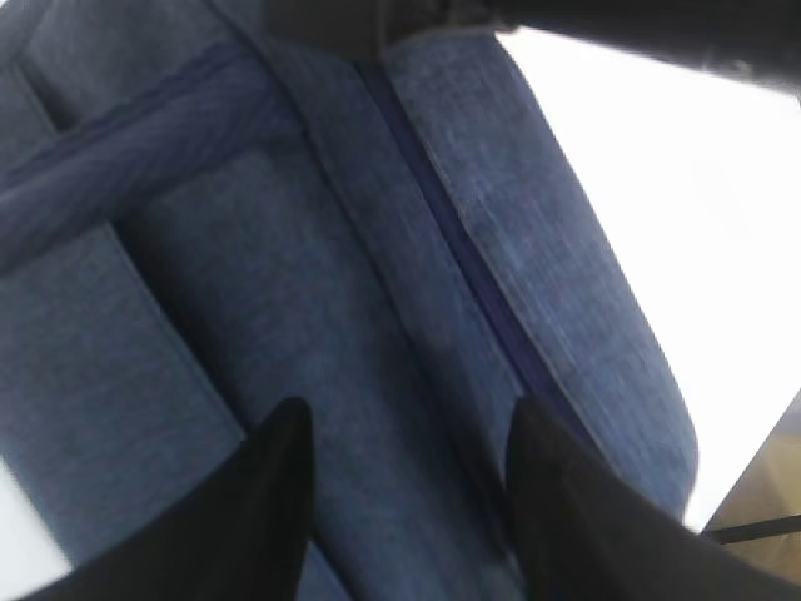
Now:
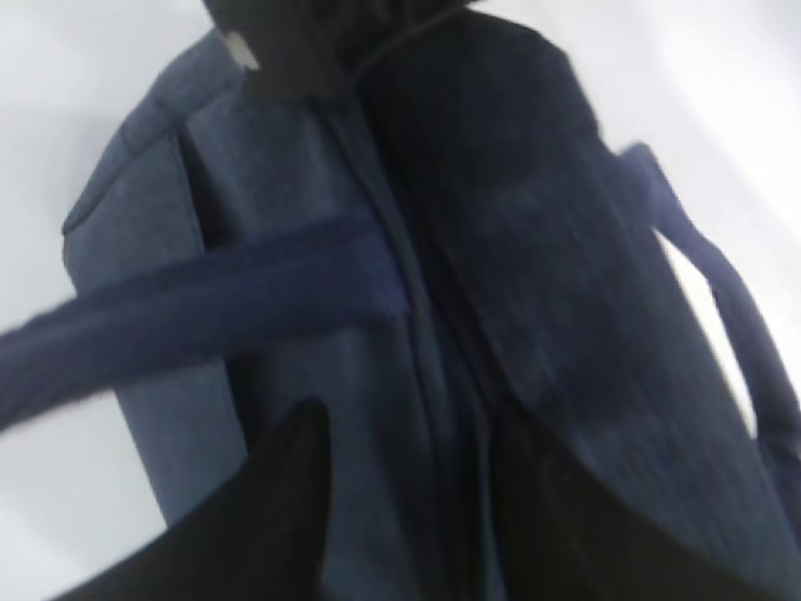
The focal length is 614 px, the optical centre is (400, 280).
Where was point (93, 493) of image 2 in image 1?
out of view
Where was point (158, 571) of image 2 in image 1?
on the gripper
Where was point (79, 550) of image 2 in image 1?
out of view
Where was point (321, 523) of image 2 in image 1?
on the gripper
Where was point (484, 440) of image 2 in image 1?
on the gripper
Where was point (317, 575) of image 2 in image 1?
on the gripper
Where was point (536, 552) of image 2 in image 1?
on the gripper
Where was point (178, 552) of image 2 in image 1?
on the gripper
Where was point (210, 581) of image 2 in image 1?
on the gripper
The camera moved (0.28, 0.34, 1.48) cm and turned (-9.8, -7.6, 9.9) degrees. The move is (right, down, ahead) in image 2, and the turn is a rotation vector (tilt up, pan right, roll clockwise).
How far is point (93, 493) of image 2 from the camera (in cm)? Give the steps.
Same point in image 1: out of view, so can't triangulate
Estimated depth ≈ 24.0 cm
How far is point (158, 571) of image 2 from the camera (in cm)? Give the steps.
Same point in image 1: it moves with the camera, so can't triangulate
Estimated depth ≈ 6.6 cm
